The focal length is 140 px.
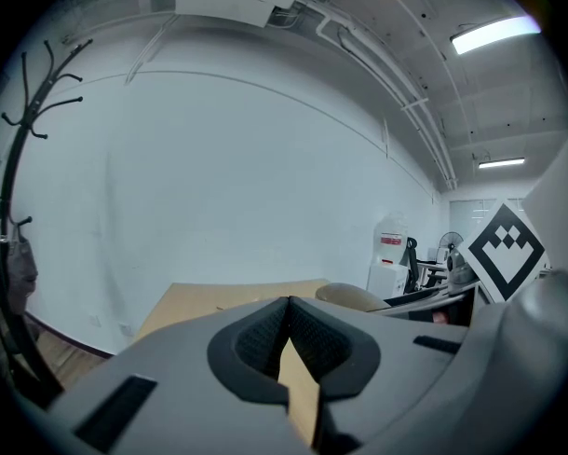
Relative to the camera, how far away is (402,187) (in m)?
1.73

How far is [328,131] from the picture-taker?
1126mm

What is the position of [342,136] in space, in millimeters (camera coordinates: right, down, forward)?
(573, -910, 1199)

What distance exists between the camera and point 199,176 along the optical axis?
2.470ft

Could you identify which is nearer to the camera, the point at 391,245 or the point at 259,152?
the point at 259,152

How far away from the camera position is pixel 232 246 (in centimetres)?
83.6

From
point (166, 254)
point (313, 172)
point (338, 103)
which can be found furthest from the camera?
point (338, 103)

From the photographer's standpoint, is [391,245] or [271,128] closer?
[271,128]

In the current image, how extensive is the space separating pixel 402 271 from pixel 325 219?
1091mm

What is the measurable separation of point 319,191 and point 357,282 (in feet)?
3.30

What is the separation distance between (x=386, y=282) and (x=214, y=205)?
5.592 feet

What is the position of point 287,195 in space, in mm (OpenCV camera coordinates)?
(22, -227, 975)

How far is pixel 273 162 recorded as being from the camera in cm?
93.0

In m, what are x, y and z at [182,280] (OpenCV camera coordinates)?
(-0.609, 0.315, 0.720)

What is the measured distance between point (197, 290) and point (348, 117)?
2.05m

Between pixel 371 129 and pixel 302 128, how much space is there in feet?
3.86

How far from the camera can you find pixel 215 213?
2.608 feet

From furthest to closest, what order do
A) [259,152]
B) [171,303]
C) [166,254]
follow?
[259,152], [166,254], [171,303]

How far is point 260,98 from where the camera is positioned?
2.862 ft

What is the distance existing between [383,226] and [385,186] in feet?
1.85

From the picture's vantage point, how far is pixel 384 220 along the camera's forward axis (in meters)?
1.35

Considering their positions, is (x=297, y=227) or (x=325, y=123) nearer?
(x=297, y=227)

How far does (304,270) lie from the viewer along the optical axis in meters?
1.04
